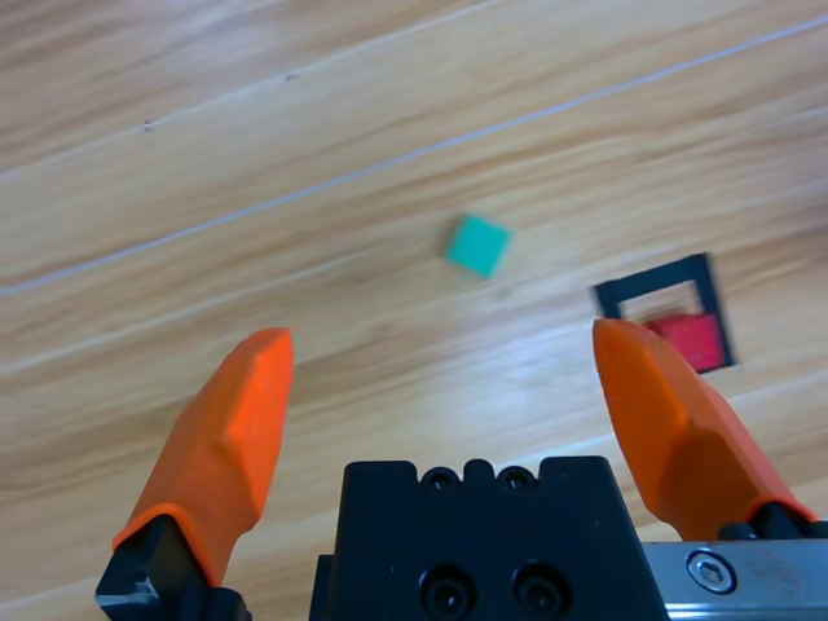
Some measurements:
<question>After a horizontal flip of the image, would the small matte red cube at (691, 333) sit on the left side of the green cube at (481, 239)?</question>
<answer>yes</answer>
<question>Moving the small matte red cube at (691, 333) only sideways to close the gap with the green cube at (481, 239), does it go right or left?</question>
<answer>left</answer>
